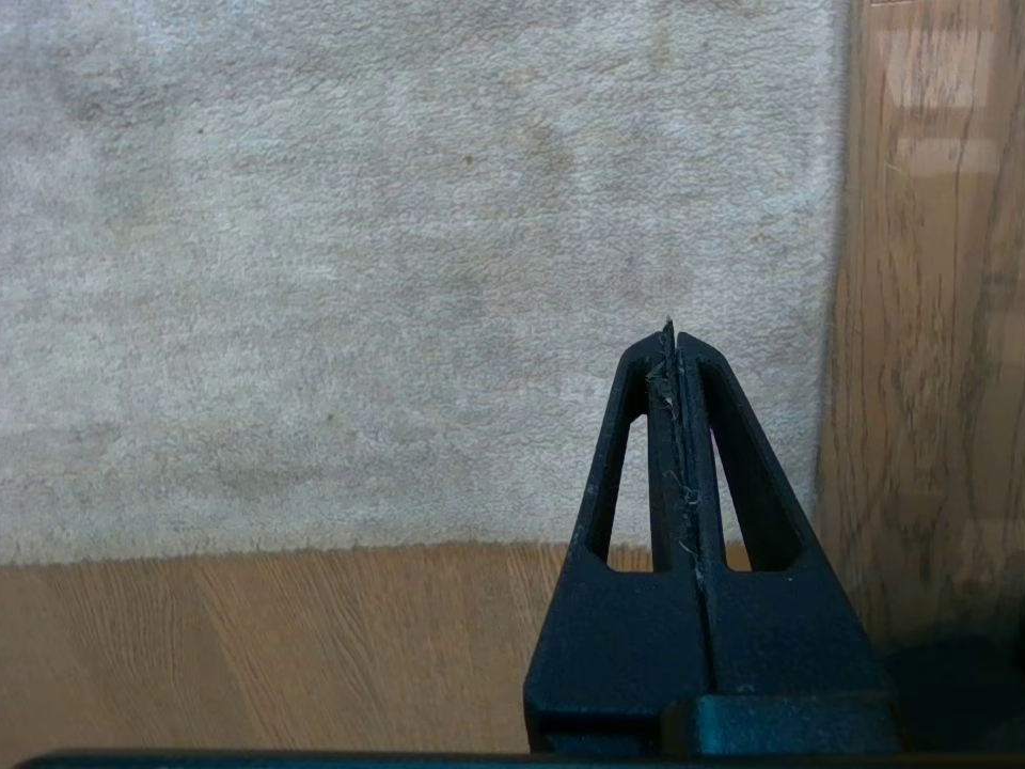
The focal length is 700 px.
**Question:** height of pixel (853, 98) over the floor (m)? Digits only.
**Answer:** 0.000

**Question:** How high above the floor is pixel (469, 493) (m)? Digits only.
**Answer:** 0.015

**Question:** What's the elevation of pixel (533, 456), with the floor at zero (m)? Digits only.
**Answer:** 0.015

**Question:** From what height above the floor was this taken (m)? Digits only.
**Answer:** 0.449

